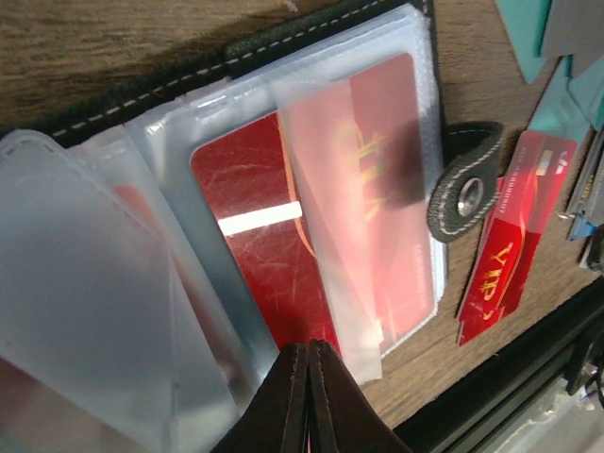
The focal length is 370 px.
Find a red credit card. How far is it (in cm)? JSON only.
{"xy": [542, 158], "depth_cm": 15.5}
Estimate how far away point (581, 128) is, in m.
0.17
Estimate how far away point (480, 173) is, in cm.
9.0
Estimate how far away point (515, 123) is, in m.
0.14
